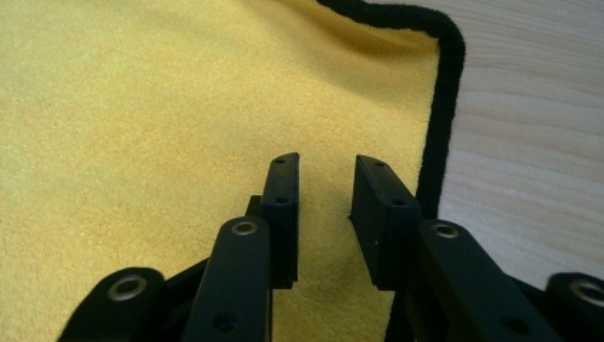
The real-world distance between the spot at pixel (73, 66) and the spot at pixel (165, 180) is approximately 9.2 cm.
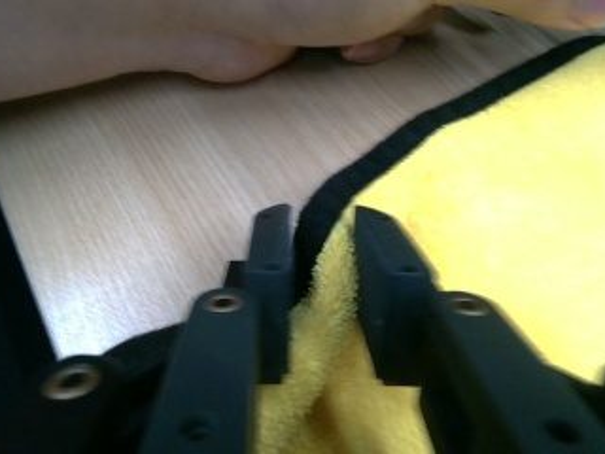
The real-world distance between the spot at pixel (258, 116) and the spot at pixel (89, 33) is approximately 5.8 cm.
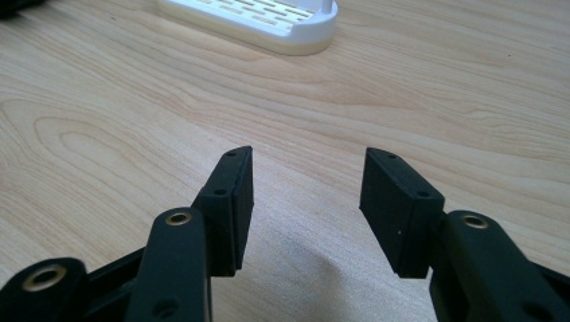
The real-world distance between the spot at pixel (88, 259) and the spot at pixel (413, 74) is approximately 22.8 cm.
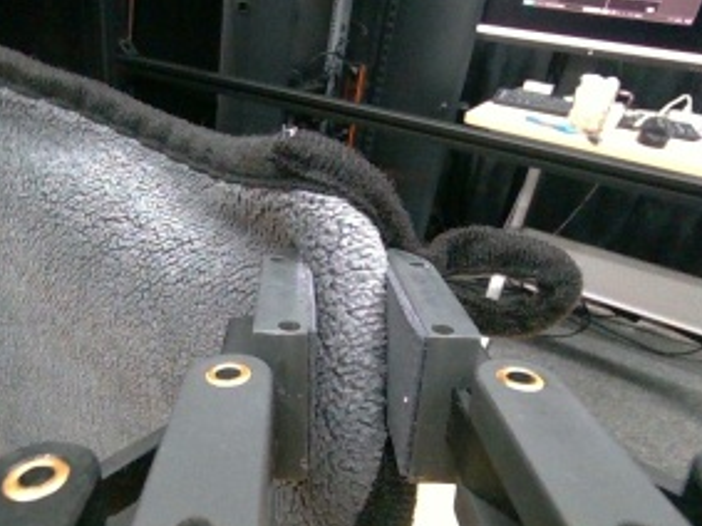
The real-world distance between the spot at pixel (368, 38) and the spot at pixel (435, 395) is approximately 204.1 cm.
